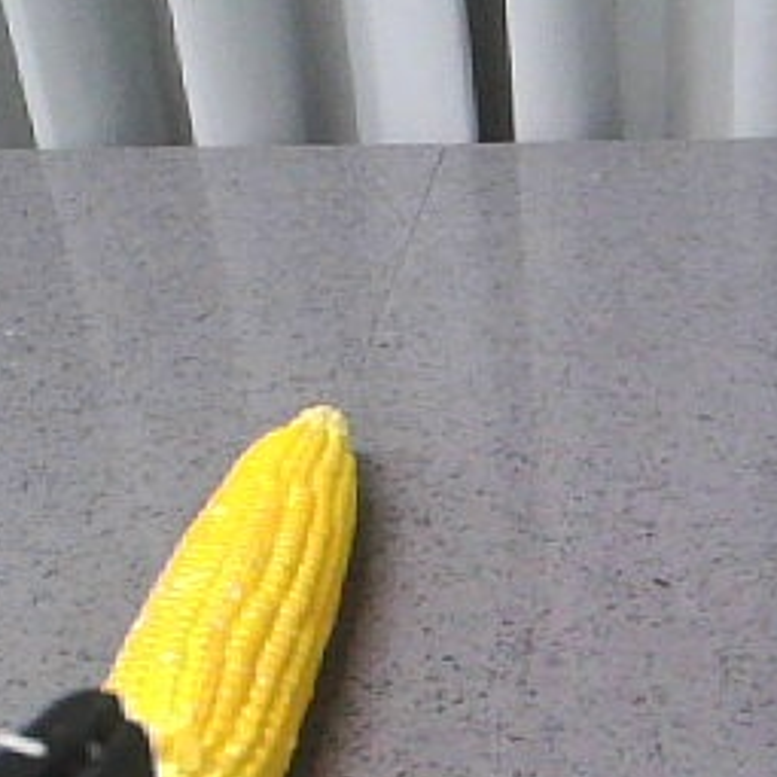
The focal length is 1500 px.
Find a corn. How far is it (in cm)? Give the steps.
Position in the image: (214, 668)
Endpoints: (147, 600), (319, 654)
Apparent size = √((319 - 147)² + (654 - 600)²) = 180 px
Actual size ≈ 4.7 cm
Distance from the camera = focal length × actual size / apparent size = 1500 × 4.7 / 180 = 39.2 cm
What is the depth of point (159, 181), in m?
0.757
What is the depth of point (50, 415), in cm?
56.9
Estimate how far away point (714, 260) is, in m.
0.651
